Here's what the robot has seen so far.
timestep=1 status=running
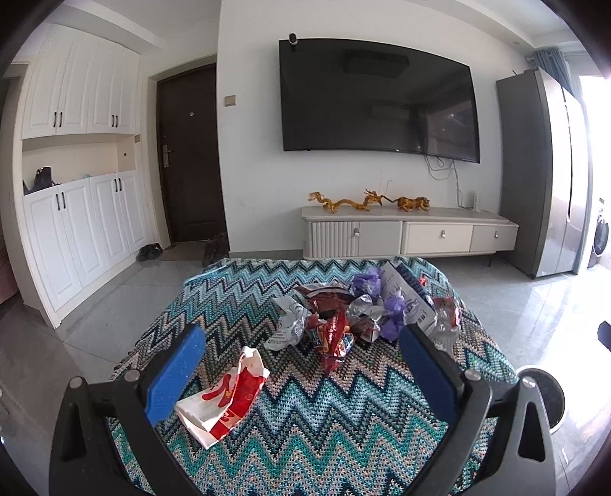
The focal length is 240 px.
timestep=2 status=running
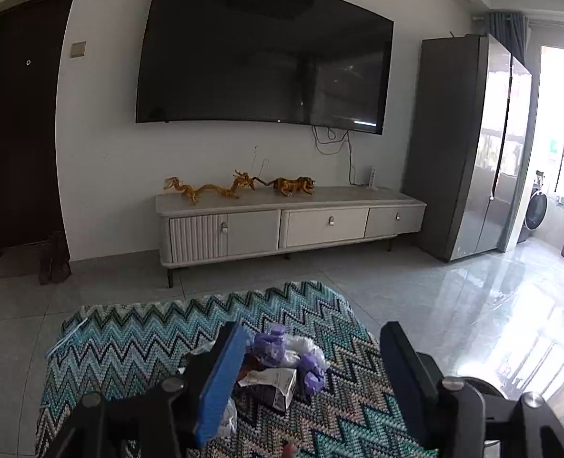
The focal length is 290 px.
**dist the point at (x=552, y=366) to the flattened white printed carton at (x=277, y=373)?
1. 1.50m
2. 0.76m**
1

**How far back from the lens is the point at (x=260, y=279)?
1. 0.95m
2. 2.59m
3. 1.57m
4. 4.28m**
3

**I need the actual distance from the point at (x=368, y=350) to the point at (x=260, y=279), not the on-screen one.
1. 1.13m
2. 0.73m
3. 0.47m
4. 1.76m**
1

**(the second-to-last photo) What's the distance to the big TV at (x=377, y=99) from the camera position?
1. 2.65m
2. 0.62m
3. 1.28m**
3

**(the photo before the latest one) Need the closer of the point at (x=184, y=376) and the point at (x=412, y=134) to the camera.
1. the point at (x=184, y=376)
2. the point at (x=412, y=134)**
1

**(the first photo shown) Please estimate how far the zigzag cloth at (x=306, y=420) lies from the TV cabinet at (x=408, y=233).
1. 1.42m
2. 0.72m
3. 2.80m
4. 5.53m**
1

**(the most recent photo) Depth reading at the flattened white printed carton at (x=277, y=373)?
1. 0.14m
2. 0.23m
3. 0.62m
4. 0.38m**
4

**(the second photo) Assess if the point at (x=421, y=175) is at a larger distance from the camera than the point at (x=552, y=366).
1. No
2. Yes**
2

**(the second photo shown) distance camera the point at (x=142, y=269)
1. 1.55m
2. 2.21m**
1

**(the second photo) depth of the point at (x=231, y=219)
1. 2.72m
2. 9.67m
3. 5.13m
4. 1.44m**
4

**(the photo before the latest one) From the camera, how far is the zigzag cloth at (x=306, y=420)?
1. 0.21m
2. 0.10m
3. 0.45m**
1

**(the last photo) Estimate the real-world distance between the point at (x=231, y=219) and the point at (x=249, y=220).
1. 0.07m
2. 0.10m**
2

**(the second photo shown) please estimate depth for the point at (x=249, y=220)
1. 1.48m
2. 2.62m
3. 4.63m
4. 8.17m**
1

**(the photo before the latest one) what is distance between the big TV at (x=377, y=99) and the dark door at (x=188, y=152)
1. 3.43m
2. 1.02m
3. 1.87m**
3

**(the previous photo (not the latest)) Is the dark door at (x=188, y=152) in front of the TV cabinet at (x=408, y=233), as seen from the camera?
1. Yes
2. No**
2

